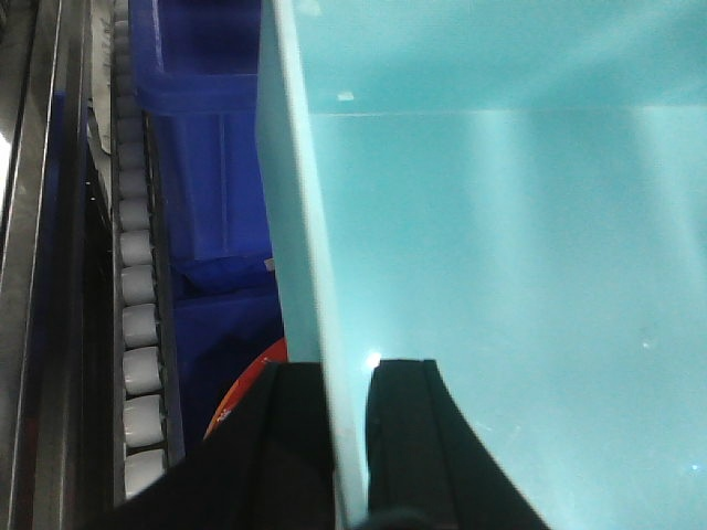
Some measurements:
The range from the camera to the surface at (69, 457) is 361 millimetres.
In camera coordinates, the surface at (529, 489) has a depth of 202 millimetres.
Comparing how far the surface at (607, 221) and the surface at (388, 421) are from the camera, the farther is the surface at (607, 221).
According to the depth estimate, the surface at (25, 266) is 369 millimetres from the camera.
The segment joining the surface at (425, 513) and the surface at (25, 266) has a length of 374 millimetres.
